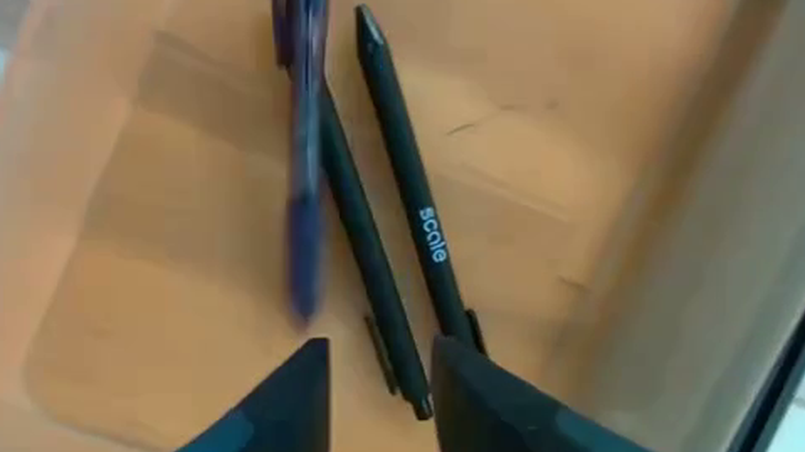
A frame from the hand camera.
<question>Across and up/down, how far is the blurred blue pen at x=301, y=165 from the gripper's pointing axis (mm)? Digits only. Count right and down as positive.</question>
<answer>(-22, -25)</answer>
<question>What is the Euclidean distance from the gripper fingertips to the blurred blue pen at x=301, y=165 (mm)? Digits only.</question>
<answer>85</answer>
